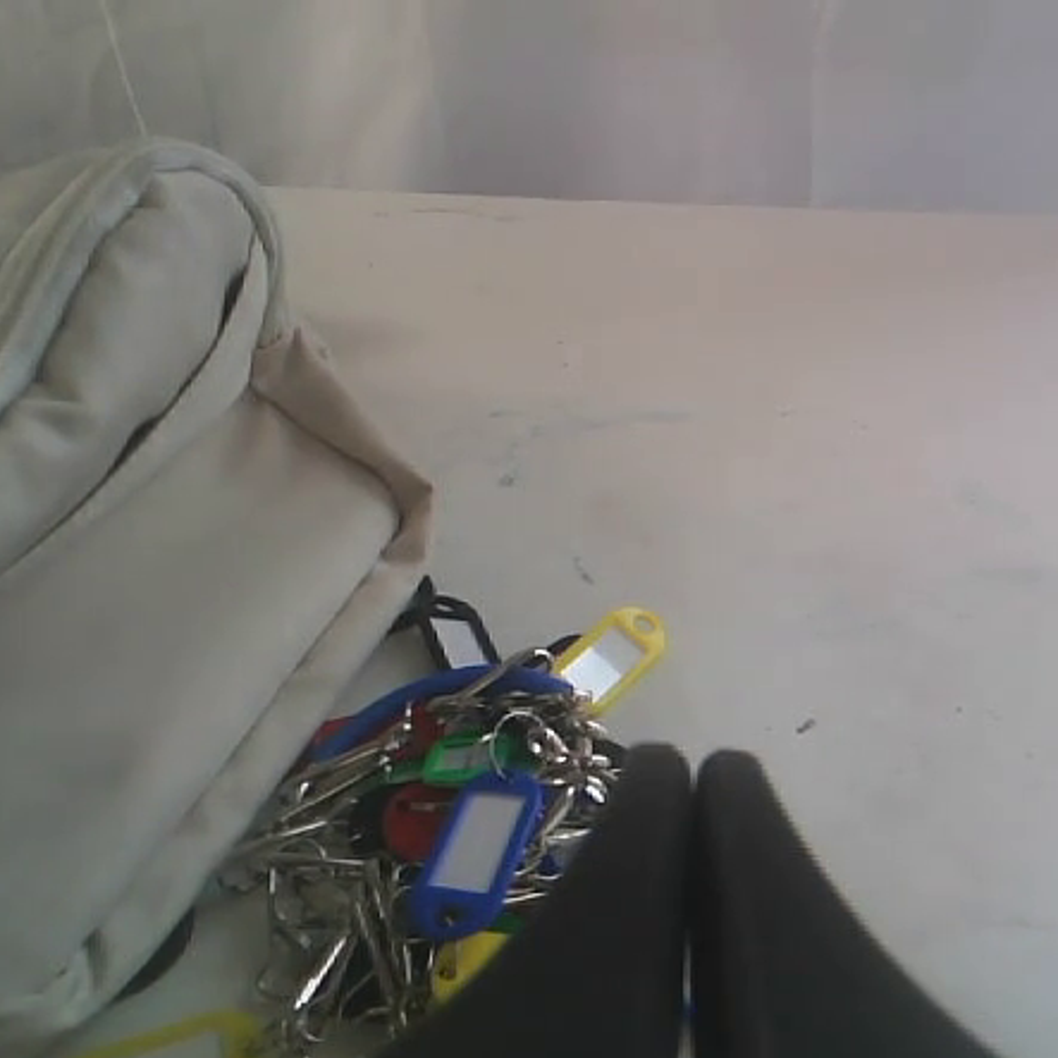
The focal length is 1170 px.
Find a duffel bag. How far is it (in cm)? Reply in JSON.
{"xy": [101, 600], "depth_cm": 32.5}
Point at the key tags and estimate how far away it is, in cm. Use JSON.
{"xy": [457, 825], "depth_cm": 28.9}
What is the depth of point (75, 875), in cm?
28.1
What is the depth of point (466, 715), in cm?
34.2
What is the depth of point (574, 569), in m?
0.416
